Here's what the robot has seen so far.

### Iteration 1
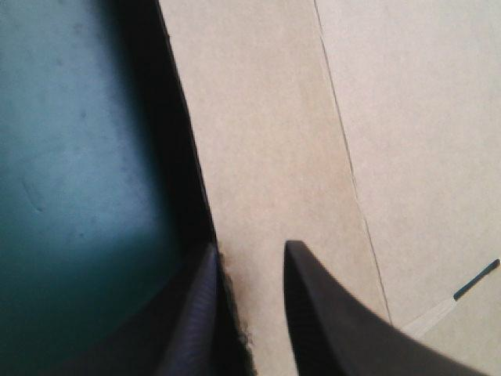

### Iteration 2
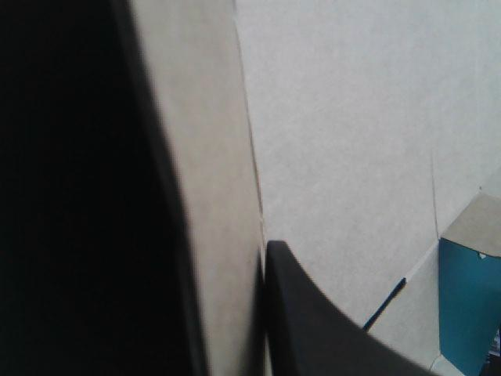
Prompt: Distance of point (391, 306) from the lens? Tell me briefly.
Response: The depth is 26.0 cm.

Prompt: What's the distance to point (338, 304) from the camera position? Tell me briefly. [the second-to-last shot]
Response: Approximately 8.1 cm.

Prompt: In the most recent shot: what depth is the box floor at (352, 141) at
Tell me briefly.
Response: Roughly 20.9 cm from the viewpoint.

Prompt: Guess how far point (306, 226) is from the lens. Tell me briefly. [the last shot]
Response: Somewhere near 18.5 cm.

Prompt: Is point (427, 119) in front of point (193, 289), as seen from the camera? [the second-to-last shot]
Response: no

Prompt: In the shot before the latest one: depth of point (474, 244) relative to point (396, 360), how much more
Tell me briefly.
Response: Around 19.7 cm, I think.

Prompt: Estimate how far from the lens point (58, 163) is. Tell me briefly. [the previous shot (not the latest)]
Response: 12.4 cm from the camera.

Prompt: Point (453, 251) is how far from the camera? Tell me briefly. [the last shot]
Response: It's roughly 31.0 cm from the lens.

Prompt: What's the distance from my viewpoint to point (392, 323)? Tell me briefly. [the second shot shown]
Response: Maybe 26.3 cm.

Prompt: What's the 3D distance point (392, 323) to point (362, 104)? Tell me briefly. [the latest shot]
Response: Around 15.3 cm, point to point.

